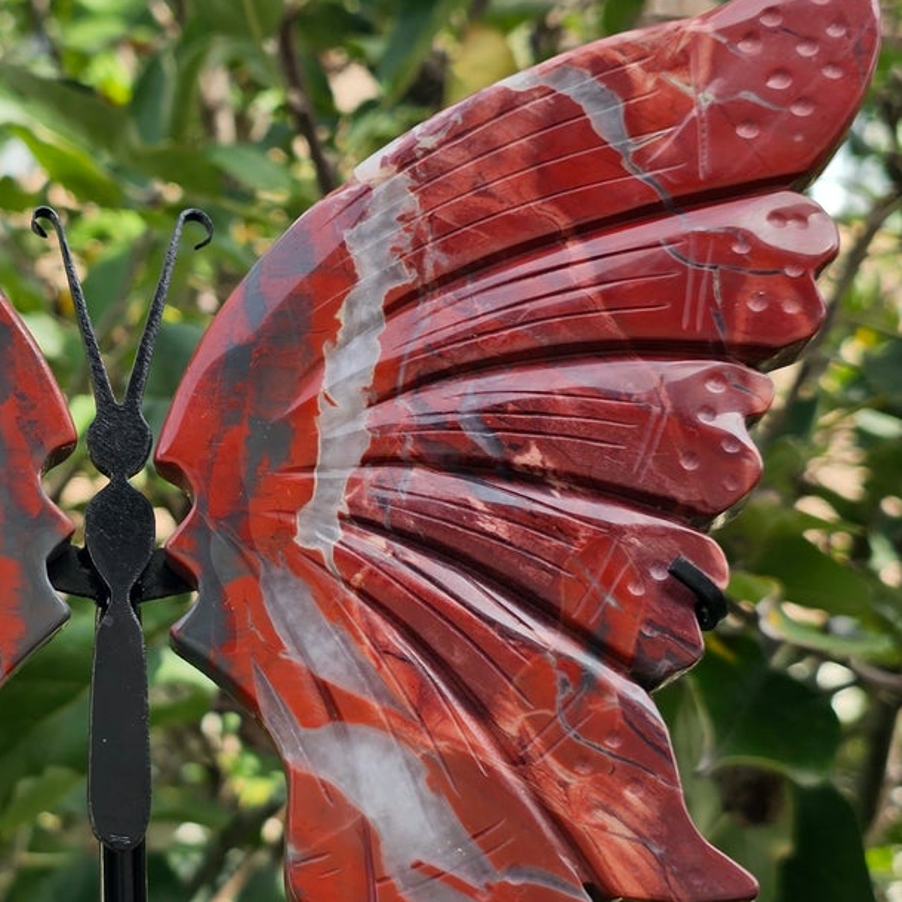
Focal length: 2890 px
Input: how long is the metal antenna at (160,301)
(a) 6.8 cm
(b) 3.5 cm
Output: (b) 3.5 cm
Input: How far are the metal antenna at (160,301) and the butterfly body sculpture at (302,437) from each other?
(a) 3.2 cm
(b) 6.6 cm
Output: (a) 3.2 cm
